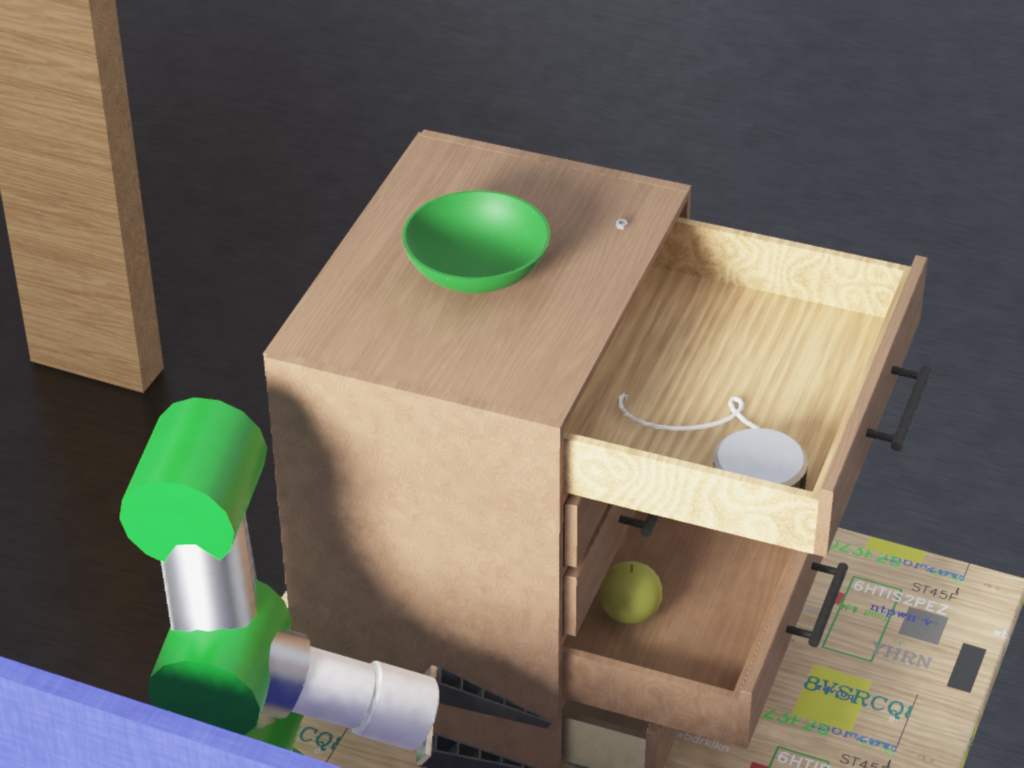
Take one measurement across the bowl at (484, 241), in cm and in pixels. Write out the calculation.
True size ≈ 13.7 cm
Opposite edges: (403, 241), (548, 241)
Size in pixels = 548 - 403 = 145 px
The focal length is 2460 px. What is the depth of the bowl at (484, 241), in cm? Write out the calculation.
Depth = focal length × true size / size in pixels = 2460 × 13.7 / 145 = 232.4 cm
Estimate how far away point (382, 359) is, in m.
2.24
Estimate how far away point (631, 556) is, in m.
2.56
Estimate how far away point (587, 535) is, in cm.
230.5
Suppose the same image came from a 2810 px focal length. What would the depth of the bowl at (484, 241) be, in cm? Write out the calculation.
Depth = focal length × true size / size in pixels = 2810 × 13.7 / 145 = 265.5 cm
